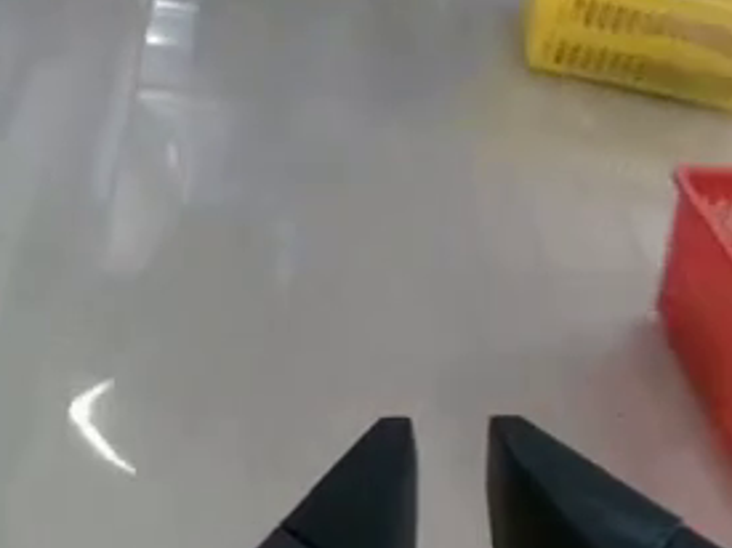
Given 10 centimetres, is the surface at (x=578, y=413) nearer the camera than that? no
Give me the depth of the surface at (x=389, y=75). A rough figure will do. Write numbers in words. forty-two centimetres
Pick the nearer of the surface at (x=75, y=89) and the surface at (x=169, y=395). the surface at (x=169, y=395)
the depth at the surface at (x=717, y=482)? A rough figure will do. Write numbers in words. twenty-six centimetres
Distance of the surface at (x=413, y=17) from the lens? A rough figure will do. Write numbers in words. forty-eight centimetres
